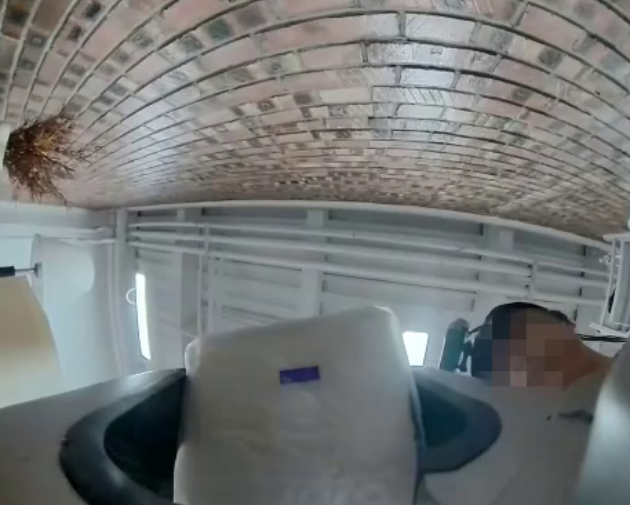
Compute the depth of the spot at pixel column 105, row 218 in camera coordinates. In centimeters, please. The spot at pixel column 105, row 218 sits about 235.0 cm away.
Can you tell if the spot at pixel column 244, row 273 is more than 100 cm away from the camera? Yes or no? Yes.
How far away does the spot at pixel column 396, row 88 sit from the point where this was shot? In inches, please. Maybe 14.9 in.
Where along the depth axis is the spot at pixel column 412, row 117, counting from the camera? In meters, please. I'd estimate 0.471 m.
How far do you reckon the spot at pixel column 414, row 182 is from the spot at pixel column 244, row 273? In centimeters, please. Close to 194.7 cm.
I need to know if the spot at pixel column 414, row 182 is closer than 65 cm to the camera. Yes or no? No.
